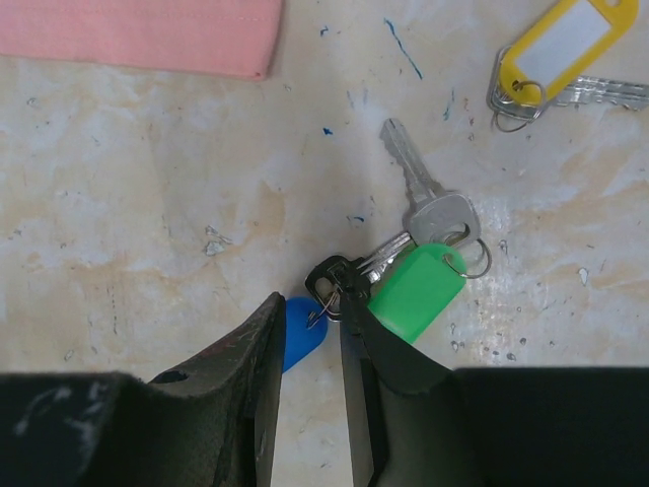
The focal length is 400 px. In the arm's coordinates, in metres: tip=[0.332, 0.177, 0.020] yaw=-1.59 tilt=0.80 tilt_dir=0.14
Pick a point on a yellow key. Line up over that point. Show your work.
Yellow key: at (575, 32)
Where the gripper would land: (316, 298)
Offset right in the picture ≈ 0.085 m
Offset up in the picture ≈ 0.092 m
Picture right, in the arm's axes = (cos(yaw), sin(yaw)) = (cos(-1.59), sin(-1.59)) = (-0.019, -1.000)
Picture up, in the arm's axes = (-sin(yaw), cos(yaw)) = (1.000, -0.019)
Move = offset right × picture right + offset up × picture up = 0.085 × (-0.019, -1.000) + 0.092 × (1.000, -0.019) = (0.090, -0.087) m
Target = tip + move = (0.332, 0.177) + (0.090, -0.087) = (0.422, 0.090) m
Length of the move = √(0.090² + (-0.087)²) = 0.125 m
Lined up before the move (within 0.02 m)? 0.125 ≥ 0.02, so no
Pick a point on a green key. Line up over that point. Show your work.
Green key: at (424, 284)
Where the gripper would land: (316, 298)
Offset right in the picture ≈ 0.040 m
Offset up in the picture ≈ 0.007 m
Picture right, in the arm's axes = (cos(yaw), sin(yaw)) = (cos(-1.59), sin(-1.59)) = (-0.019, -1.000)
Picture up, in the arm's axes = (-sin(yaw), cos(yaw)) = (1.000, -0.019)
Move = offset right × picture right + offset up × picture up = 0.040 × (-0.019, -1.000) + 0.007 × (1.000, -0.019) = (0.006, -0.040) m
Target = tip + move = (0.332, 0.177) + (0.006, -0.040) = (0.338, 0.137) m
Length of the move = √(0.006² + (-0.040)²) = 0.040 m
Lined up before the move (within 0.02 m)? 0.040 ≥ 0.02, so no
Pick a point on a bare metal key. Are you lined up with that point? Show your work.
Bare metal key: at (440, 212)
Where the gripper would land: (316, 298)
Offset right in the picture ≈ 0.045 m
Offset up in the picture ≈ 0.033 m
Picture right, in the arm's axes = (cos(yaw), sin(yaw)) = (cos(-1.59), sin(-1.59)) = (-0.019, -1.000)
Picture up, in the arm's axes = (-sin(yaw), cos(yaw)) = (1.000, -0.019)
Move = offset right × picture right + offset up × picture up = 0.045 × (-0.019, -1.000) + 0.033 × (1.000, -0.019) = (0.032, -0.046) m
Target = tip + move = (0.332, 0.177) + (0.032, -0.046) = (0.364, 0.131) m
Length of the move = √(0.032² + (-0.046)²) = 0.056 m
Lined up (within 0.02 m)? 0.056 ≥ 0.02, so no
